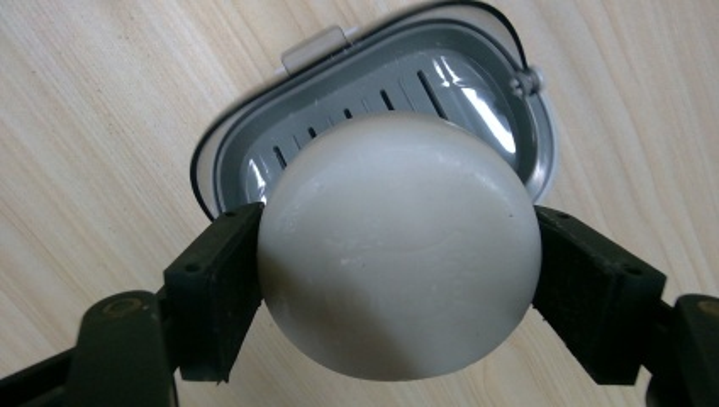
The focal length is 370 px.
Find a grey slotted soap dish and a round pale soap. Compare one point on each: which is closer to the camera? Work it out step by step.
Grey slotted soap dish: at (438, 65), depth: about 16.3 cm
Round pale soap: at (401, 248), depth: about 7.6 cm
Comparison: 7.6 < 16.3
Closer to the camera: round pale soap
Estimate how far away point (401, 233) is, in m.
0.075
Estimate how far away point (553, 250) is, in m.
0.083
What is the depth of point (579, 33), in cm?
16.8
